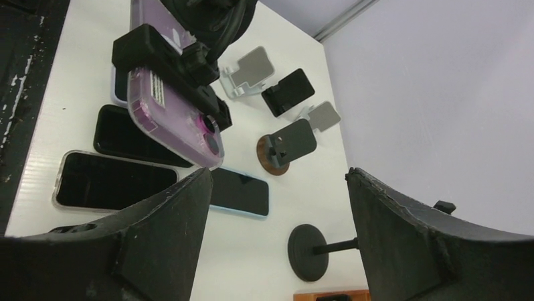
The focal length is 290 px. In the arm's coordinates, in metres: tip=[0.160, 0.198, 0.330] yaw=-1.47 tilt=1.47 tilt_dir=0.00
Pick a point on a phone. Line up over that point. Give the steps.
Phone: pixel (103, 183)
Spot straight below the gripper: (98, 253)
Offset right in the image ≈ -0.021 m
Offset up in the image ≈ 0.083 m
Image right, in the arm's axes = (cos(yaw), sin(yaw)) = (cos(-1.47), sin(-1.47)) = (0.101, -0.995)
Image up, in the arm's axes = (-sin(yaw), cos(yaw)) = (0.995, 0.101)
Move = offset right × image right + offset up × image up = -0.021 × (0.101, -0.995) + 0.083 × (0.995, 0.101) = (0.080, 0.029) m
New position = tip + move = (0.160, 0.198) + (0.080, 0.029) = (0.240, 0.227) m
Length of the move = √(0.080² + 0.029²) = 0.085 m
Lined up already (within 0.02 m)? 0.085 ≥ 0.02, so no
